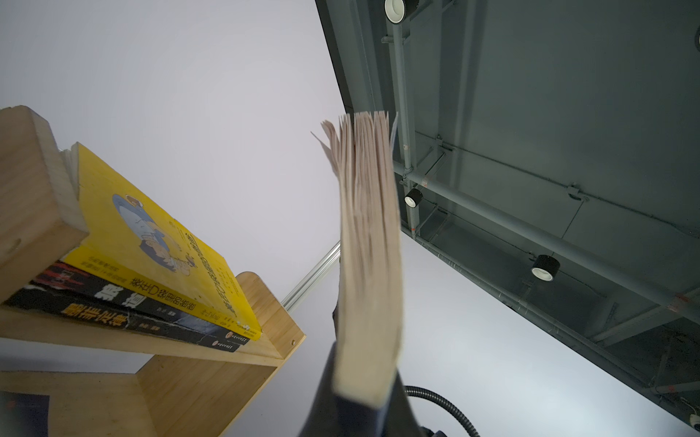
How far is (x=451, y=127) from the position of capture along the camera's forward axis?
284.9 cm

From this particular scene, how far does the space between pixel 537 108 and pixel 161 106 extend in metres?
2.591

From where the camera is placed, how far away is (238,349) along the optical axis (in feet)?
1.020

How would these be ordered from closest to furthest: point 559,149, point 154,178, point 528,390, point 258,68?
point 154,178 < point 258,68 < point 528,390 < point 559,149

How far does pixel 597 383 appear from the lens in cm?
63.1

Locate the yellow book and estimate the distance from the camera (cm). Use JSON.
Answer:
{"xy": [152, 234], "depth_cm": 22.5}

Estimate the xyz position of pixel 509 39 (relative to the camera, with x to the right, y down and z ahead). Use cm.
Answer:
(120.0, -126.7, 188.8)

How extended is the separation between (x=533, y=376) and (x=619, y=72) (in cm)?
199.4

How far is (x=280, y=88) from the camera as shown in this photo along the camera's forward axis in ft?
1.821

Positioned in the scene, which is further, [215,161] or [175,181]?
[215,161]

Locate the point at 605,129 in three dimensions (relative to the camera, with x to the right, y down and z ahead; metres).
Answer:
(1.888, -0.601, 1.840)

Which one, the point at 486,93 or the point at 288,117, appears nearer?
the point at 288,117

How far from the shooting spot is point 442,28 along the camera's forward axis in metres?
2.201

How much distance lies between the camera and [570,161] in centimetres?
217.1

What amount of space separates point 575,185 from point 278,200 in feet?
9.106

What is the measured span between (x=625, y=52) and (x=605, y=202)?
3.938 feet

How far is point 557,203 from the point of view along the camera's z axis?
99.27 inches

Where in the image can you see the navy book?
[369, 246]

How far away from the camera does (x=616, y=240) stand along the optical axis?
2.327 meters
